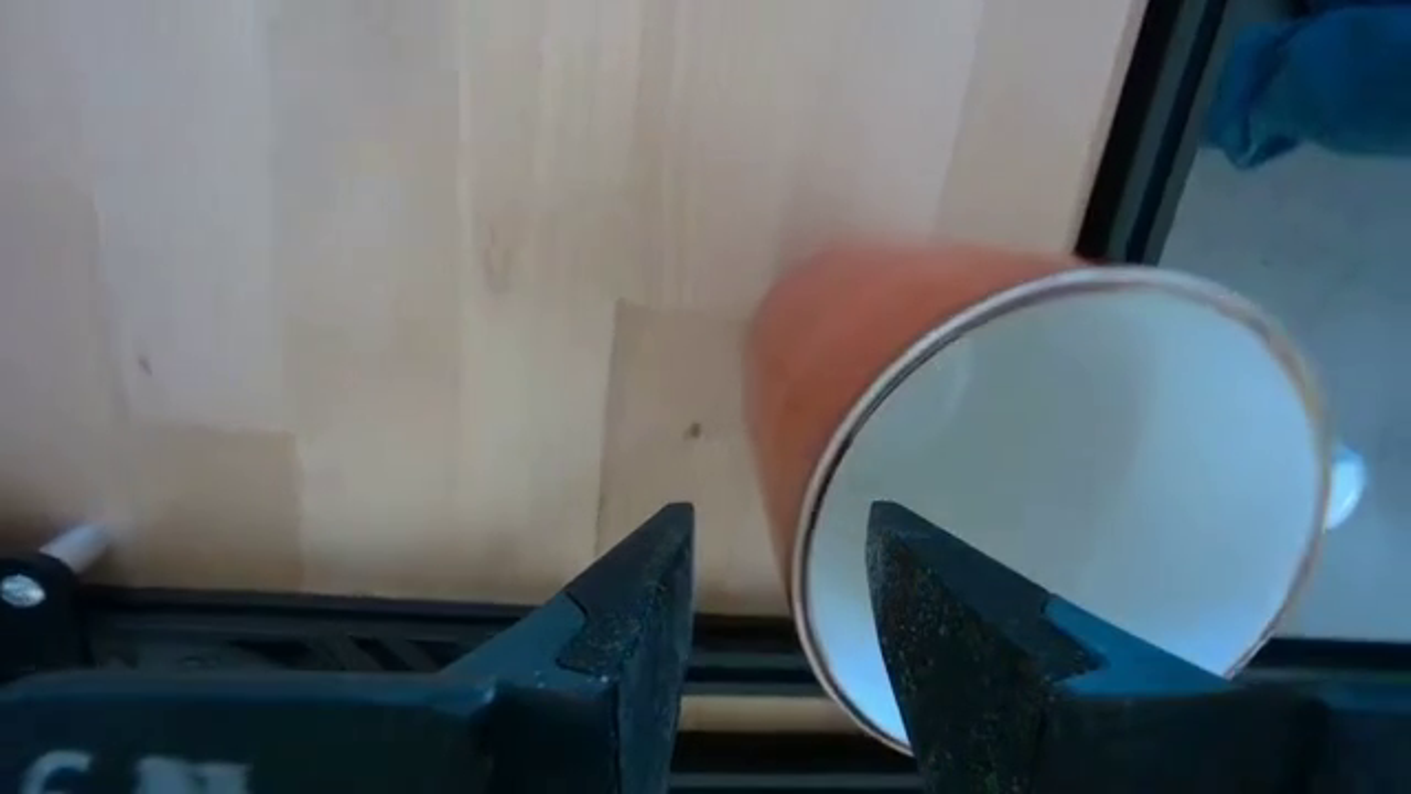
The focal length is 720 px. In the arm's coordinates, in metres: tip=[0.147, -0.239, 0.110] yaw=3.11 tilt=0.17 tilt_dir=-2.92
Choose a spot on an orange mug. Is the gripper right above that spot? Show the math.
Orange mug: at (1162, 451)
Spot straight below the gripper: (677, 345)
Error right in the image ≈ 0.087 m
Error up in the image ≈ -0.001 m
Image right, in the arm's axes = (cos(yaw), sin(yaw)) = (cos(3.11), sin(3.11)) = (-1.000, 0.032)
Image up, in the arm's axes = (-sin(yaw), cos(yaw)) = (-0.032, -1.000)
Move = error right * image right + error up * image up = 0.087 * (-1.000, 0.032) + (-0.001) * (-0.032, -1.000) = (-0.087, 0.004) m
Goal = tip + move = (0.147, -0.239) + (-0.087, 0.004) = (0.060, -0.235) m
Length of the move = sqrt((-0.087)^2 + 0.004^2) = 0.087 m
Lined up (within 0.02 m)? 0.087 >= 0.02, so no
